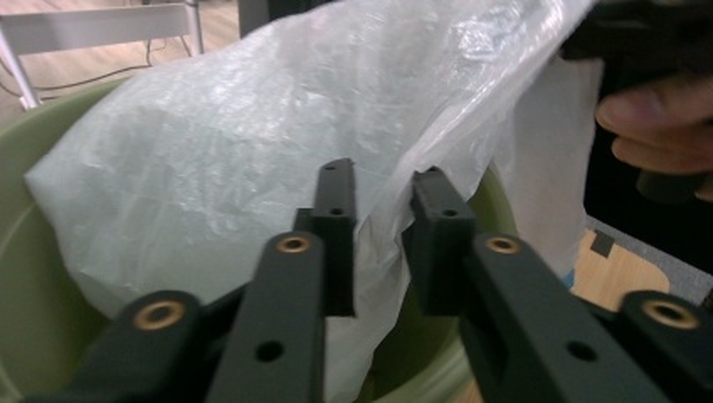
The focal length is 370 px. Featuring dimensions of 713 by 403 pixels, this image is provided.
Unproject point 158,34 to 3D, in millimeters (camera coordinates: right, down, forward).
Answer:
(-957, -811, 1754)

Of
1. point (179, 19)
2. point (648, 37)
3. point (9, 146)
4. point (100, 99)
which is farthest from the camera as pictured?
point (179, 19)

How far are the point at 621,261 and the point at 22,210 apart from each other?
53.5 centimetres

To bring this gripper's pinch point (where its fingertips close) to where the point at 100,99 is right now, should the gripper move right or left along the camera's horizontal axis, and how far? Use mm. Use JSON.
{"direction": "left", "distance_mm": 130}

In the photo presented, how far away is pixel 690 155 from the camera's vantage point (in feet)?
0.515

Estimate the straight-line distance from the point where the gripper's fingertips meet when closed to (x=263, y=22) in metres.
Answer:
1.947

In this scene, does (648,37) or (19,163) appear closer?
(648,37)

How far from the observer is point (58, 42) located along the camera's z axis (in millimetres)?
1488

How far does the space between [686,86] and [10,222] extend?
265 millimetres

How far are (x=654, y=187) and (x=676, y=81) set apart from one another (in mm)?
73

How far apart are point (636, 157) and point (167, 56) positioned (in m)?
2.444

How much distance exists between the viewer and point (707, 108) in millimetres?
133

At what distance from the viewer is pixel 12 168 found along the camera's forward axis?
0.150 m

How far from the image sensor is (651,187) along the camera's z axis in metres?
0.186

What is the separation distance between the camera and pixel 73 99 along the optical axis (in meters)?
0.173

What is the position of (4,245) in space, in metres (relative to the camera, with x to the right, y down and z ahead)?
(-0.135, 0.017, 0.139)

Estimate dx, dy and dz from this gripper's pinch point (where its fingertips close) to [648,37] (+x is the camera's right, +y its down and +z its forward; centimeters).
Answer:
(9.5, -5.1, 1.6)

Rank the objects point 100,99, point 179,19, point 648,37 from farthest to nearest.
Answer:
point 179,19 > point 100,99 > point 648,37

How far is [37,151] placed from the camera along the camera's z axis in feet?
0.524

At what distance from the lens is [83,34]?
1536 millimetres

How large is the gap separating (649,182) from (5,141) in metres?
0.297

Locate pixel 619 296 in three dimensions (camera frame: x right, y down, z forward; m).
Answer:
(0.282, 0.102, 0.387)

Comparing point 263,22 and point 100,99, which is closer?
point 100,99

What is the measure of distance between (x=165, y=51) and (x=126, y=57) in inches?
8.39

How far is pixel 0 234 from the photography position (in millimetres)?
141
